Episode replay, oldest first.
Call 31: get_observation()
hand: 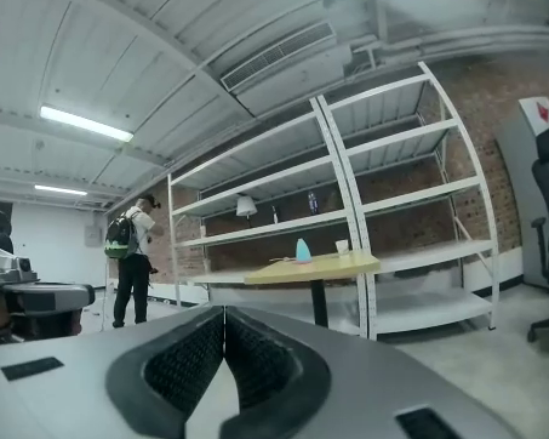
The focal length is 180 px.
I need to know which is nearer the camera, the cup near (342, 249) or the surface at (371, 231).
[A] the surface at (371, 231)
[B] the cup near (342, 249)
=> B
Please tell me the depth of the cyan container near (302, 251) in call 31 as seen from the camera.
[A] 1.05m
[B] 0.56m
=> A
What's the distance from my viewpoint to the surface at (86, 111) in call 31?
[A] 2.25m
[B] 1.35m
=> B
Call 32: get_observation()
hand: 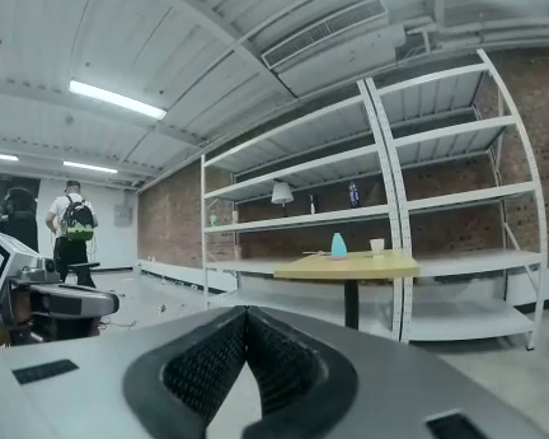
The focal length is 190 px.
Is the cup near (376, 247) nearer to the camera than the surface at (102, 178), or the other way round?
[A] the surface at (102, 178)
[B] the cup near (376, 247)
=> B
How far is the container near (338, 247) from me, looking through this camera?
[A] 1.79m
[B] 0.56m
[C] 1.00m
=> C
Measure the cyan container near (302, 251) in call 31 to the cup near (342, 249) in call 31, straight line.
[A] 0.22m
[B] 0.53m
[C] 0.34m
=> A
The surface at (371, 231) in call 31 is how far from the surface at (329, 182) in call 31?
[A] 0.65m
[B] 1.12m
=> A
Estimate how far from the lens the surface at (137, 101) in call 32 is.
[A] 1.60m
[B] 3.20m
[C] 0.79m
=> A
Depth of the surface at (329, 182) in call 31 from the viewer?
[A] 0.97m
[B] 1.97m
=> B
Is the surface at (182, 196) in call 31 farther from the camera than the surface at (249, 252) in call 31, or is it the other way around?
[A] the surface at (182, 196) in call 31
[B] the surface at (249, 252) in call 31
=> A
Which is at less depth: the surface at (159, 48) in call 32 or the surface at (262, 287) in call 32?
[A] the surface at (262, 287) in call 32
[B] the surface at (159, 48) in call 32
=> B
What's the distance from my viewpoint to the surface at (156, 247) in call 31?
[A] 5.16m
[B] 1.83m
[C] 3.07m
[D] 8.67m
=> C
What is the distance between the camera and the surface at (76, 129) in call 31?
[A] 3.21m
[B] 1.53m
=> B
